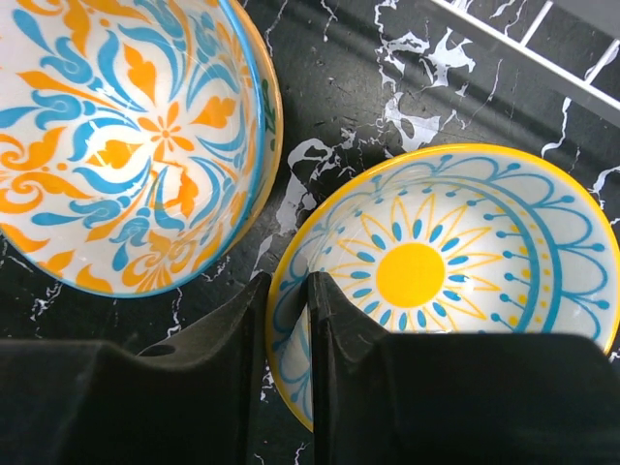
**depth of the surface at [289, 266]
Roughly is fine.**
130mm

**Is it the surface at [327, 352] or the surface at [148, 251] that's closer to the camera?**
the surface at [327, 352]

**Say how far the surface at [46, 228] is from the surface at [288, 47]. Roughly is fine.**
130mm

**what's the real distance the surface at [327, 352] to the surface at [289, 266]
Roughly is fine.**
52mm

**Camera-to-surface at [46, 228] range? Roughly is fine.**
151mm

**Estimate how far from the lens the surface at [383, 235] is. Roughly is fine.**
171mm

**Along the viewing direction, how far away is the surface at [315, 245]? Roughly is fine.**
148mm

